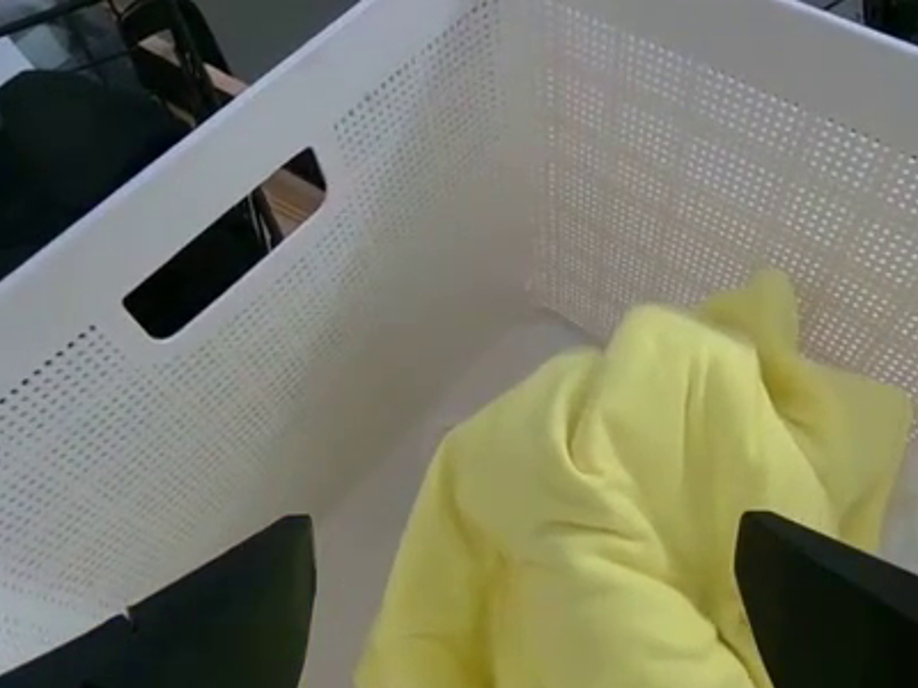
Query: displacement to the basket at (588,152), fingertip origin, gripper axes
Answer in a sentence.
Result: For the tool tip to get to the basket at (588,152), move it 4 centimetres to the right, 5 centimetres up and 23 centimetres forward.
